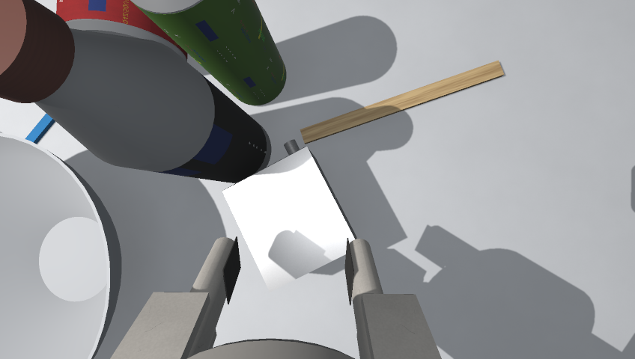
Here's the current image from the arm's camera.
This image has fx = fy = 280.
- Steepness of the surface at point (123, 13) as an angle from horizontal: 35°
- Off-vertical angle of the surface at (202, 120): 0°
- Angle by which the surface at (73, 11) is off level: 6°
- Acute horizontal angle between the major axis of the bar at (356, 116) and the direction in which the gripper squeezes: 19°
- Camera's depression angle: 83°
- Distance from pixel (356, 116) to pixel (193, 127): 14.6 centimeters
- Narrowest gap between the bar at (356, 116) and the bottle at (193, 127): 2.9 centimeters
